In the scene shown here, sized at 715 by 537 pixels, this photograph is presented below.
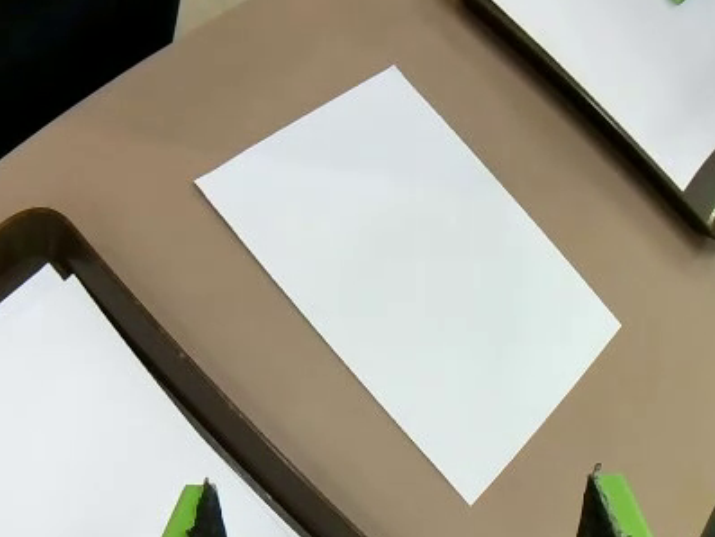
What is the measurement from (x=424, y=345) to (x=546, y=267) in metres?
0.135

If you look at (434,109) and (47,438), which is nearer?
(47,438)

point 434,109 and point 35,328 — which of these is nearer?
point 35,328

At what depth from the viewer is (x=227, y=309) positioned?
0.422 metres

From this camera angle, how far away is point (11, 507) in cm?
32.7

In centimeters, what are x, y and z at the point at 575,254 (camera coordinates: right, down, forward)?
(18.5, -1.2, 53.2)

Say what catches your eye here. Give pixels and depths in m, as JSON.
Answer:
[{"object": "sheet", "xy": [29, 487], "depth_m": 0.335}]

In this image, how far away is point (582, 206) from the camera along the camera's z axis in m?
0.555

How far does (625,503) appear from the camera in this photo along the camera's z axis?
0.414ft

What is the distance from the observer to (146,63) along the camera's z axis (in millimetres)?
469

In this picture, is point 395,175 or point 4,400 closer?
point 4,400

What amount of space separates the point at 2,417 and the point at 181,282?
14.5 centimetres

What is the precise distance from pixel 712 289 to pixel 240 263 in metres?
0.451

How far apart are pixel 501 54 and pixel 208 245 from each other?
346mm

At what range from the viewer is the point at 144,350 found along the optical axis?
38.4 centimetres

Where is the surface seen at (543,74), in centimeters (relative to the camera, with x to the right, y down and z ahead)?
(18.0, -19.1, 60.1)

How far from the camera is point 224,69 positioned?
0.490m

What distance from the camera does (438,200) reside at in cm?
50.6
